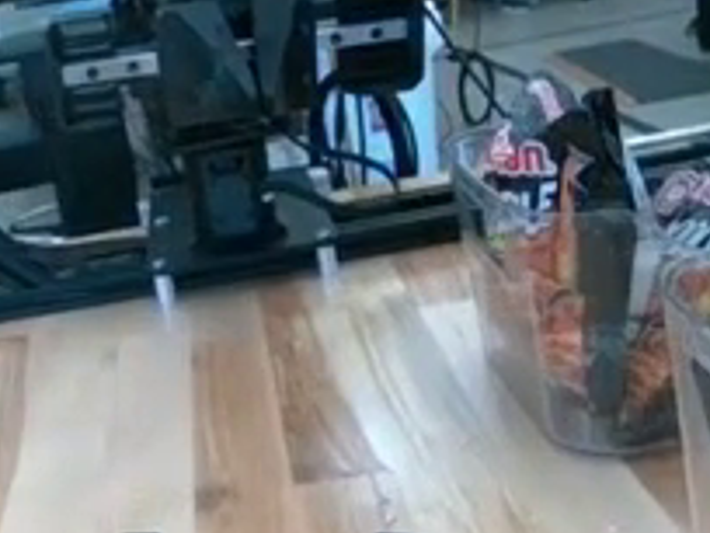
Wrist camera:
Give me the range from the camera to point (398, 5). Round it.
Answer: 59 cm
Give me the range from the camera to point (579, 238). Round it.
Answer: 46 cm
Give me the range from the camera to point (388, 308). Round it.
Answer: 62 cm
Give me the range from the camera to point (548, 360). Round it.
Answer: 47 cm
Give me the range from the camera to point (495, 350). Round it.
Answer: 53 cm
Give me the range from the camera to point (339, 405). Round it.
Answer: 52 cm
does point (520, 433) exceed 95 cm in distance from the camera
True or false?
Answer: False
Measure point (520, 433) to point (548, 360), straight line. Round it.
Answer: 3 cm
